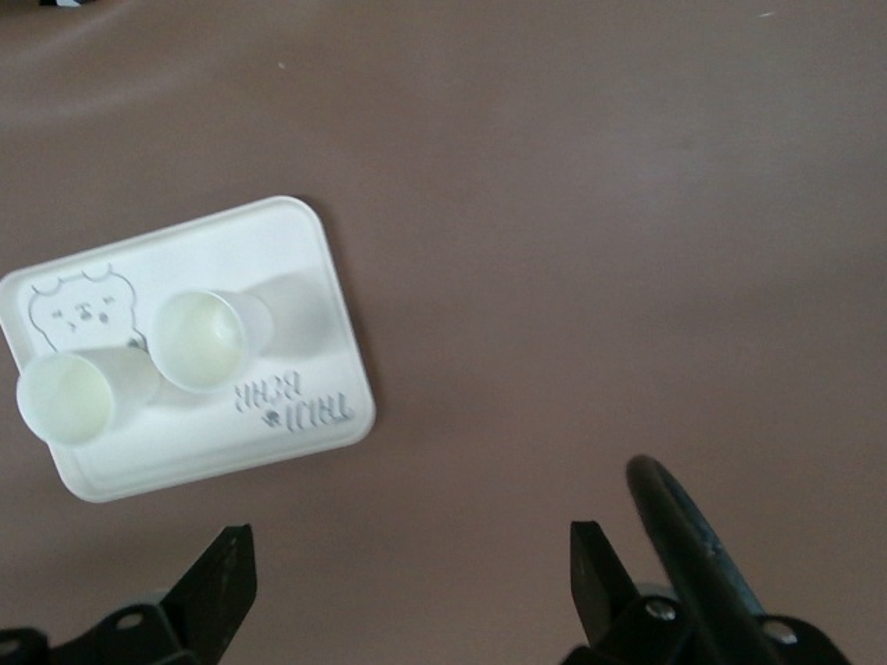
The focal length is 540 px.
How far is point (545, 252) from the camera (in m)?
0.45
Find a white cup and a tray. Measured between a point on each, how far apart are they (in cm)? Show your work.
White cup: at (75, 395), depth ≈ 42.2 cm
Tray: at (302, 401), depth ≈ 48.3 cm
Difference in the image plane ≈ 16.6 cm
Depth difference = 48.3 - 42.2 = 6.1 cm
Distance = √(difference in the image plane² + depth difference²) = √(16.6² + 6.1²) = 17.7 cm
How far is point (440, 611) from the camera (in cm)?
51.0
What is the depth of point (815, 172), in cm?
42.2
